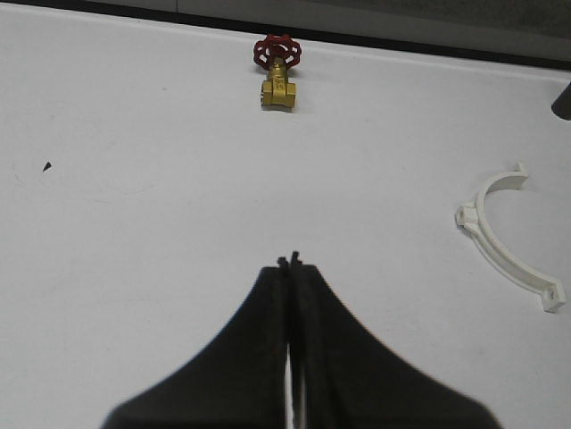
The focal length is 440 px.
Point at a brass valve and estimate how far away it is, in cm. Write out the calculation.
Position in the image: (277, 54)
Edge pixels: (277, 37), (277, 104)
Apparent span = 104 - 37 = 67 px
Actual span ≈ 7.2 cm
Depth = focal length × actual span / apparent span = 440 × 7.2 / 67 = 47.3 cm
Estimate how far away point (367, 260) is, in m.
0.37
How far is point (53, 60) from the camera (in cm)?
45.1
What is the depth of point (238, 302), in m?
0.33
